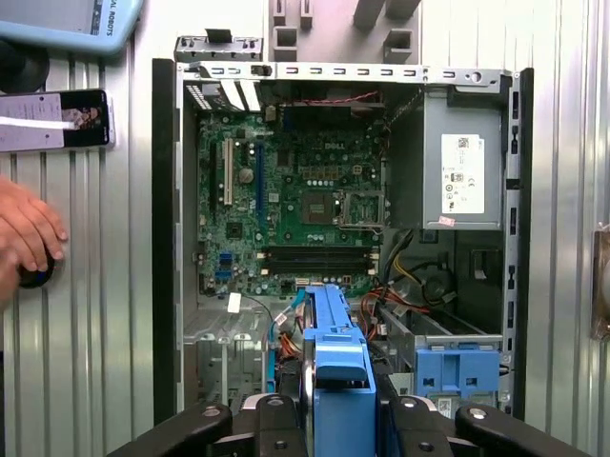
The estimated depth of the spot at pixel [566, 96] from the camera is 532 mm.
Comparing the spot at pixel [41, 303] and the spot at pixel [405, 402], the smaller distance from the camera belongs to the spot at pixel [405, 402].
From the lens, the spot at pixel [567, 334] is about 543 mm away.
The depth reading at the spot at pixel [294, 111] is 384 mm.
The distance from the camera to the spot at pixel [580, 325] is 544 mm.
